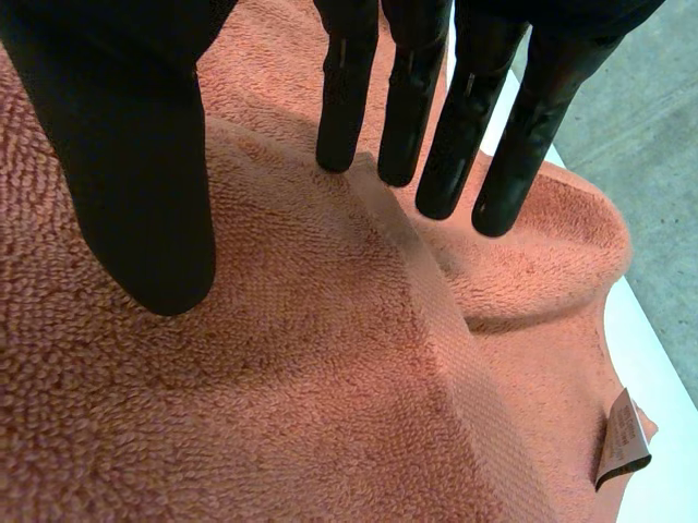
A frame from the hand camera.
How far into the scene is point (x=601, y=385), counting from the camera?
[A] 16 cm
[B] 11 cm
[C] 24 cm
C
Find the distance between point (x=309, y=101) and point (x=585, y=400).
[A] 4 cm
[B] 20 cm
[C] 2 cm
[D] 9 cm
B
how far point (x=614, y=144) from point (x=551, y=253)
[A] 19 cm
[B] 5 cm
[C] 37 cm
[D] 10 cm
C
